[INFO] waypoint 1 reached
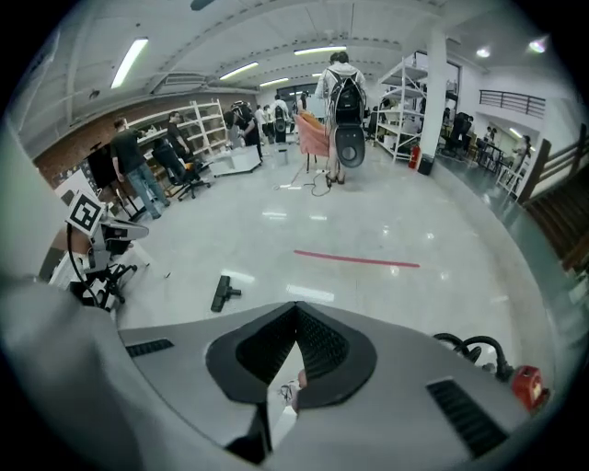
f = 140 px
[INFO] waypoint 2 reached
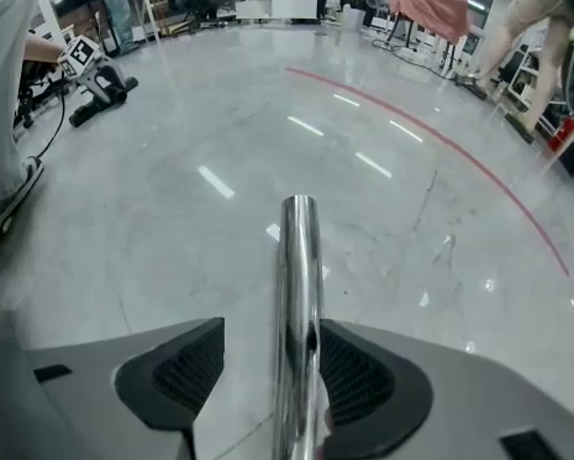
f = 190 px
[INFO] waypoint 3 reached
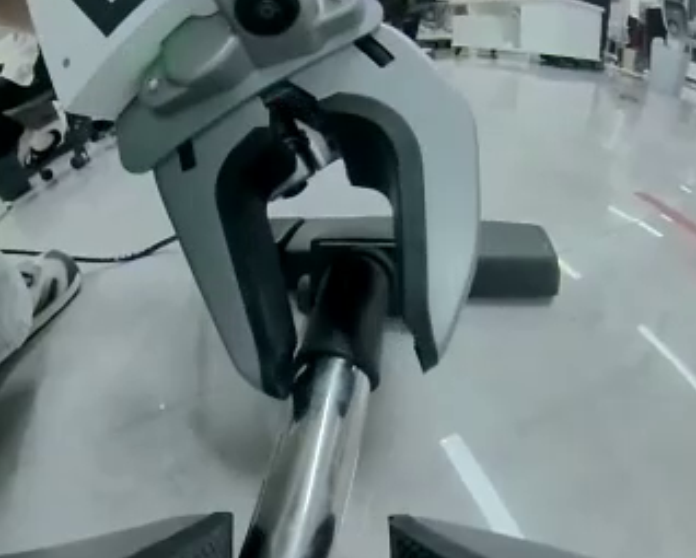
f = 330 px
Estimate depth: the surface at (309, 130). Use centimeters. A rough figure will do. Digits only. 15
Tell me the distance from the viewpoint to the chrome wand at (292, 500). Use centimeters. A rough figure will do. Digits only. 8
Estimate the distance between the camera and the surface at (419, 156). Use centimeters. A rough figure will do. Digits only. 12
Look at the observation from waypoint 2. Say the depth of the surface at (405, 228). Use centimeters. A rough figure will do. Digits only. 19
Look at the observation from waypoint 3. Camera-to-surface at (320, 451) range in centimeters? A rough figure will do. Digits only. 9
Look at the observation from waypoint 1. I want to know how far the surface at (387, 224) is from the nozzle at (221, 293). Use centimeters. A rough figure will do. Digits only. 140
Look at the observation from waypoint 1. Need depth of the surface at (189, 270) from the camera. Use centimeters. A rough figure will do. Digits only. 96
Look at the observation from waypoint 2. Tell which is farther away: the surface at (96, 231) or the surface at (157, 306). surface at (96, 231)
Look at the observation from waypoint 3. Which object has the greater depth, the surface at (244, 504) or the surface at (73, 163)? surface at (73, 163)
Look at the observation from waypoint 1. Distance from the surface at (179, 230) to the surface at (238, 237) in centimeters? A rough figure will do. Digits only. 96
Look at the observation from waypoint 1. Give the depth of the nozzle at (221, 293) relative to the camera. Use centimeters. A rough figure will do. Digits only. 77
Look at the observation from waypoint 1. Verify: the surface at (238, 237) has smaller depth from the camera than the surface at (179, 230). Yep.
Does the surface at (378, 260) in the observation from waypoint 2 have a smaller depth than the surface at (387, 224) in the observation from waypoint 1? Yep.
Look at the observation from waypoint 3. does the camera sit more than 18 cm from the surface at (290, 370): Nope.
